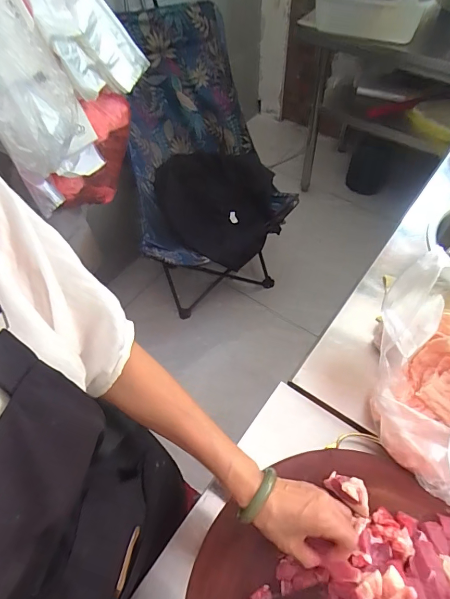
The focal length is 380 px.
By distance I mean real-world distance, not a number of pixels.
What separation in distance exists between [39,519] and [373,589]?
368 mm

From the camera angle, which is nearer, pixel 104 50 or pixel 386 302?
pixel 386 302

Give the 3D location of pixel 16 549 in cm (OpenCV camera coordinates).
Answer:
(-12.0, 14.4, 21.9)

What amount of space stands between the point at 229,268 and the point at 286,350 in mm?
461

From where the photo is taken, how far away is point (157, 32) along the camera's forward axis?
1336mm

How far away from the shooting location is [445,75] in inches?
48.89

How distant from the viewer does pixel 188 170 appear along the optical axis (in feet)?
5.063

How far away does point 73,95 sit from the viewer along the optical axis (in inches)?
37.49

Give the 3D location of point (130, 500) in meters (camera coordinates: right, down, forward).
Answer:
(-0.100, 0.215, 0.405)

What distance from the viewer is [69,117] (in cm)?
94.3

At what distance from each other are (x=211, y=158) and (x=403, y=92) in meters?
0.807

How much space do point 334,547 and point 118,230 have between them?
3.708ft

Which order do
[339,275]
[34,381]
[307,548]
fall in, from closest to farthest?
[34,381], [307,548], [339,275]

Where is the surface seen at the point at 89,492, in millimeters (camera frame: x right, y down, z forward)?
(-131, 187, 368)

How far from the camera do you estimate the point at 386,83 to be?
155.3 cm

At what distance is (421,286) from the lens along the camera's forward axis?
0.406 metres

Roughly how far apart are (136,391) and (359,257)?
1.799 metres

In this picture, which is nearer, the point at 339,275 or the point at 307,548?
the point at 307,548

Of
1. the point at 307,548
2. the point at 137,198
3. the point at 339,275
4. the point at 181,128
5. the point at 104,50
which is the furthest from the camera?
the point at 339,275

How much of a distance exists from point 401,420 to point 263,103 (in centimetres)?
229.8

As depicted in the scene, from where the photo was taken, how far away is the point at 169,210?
1.500 meters

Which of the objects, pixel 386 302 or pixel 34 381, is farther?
pixel 386 302

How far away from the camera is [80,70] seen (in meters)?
1.013
